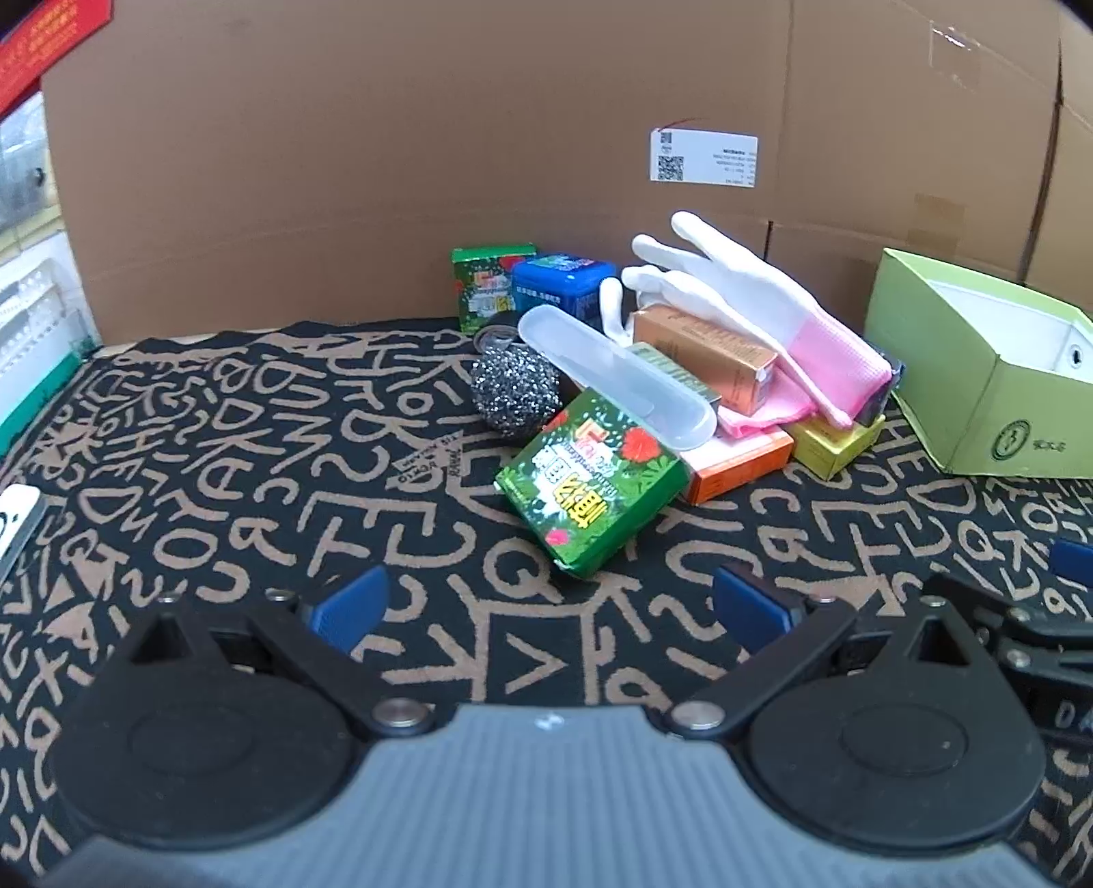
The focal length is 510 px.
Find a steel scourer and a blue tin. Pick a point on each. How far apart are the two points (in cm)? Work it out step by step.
Steel scourer: pixel (513, 387), depth: about 25.2 cm
Blue tin: pixel (559, 285), depth: about 31.6 cm
Gap in the image plane: about 7.8 cm
Depth gap = 31.6 - 25.2 = 6.4 cm
Total distance = sqrt(gap in the image plane^2 + depth gap^2) = sqrt(7.8^2 + 6.4^2) = 10.1 cm
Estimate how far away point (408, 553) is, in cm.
21.7
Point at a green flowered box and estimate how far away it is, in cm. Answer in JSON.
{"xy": [592, 492], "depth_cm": 20.5}
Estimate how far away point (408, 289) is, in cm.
38.3
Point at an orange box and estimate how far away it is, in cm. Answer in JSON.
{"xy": [740, 466], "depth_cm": 23.8}
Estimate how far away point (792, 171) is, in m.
0.314
